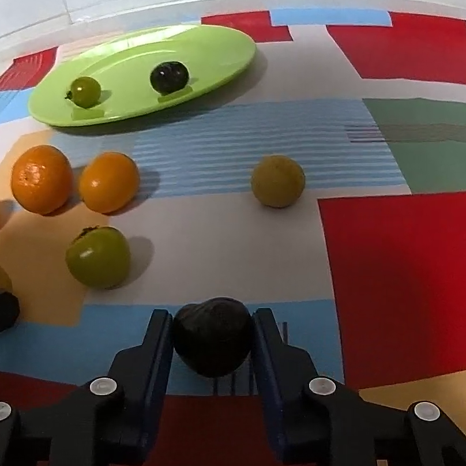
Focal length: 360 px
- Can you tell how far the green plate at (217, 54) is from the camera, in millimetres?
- It's roughly 309 millimetres from the lens.
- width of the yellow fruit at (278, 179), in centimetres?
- 2.6 centimetres wide.
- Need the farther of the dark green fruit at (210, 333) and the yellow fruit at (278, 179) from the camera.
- The yellow fruit is more distant.
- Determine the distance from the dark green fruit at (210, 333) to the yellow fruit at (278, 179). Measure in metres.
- Roughly 0.087 metres in a straight line.
